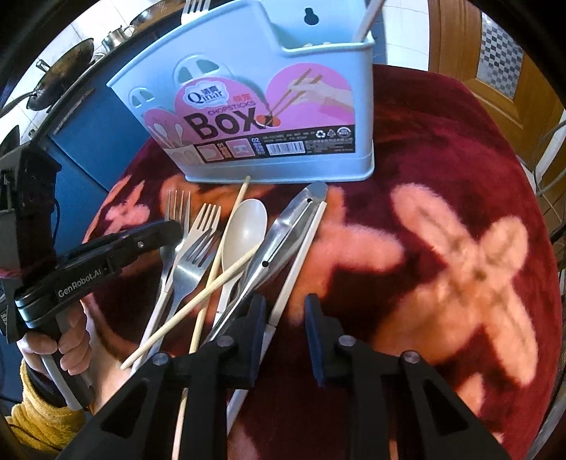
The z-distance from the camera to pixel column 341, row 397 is 9.2 cm.
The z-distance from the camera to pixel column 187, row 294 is 14.3 cm.
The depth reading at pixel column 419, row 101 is 18.5 cm.
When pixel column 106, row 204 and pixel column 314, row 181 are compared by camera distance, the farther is pixel column 106, row 204.
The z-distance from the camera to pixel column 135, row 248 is 12.8 cm.
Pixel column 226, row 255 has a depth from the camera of 14.2 cm.
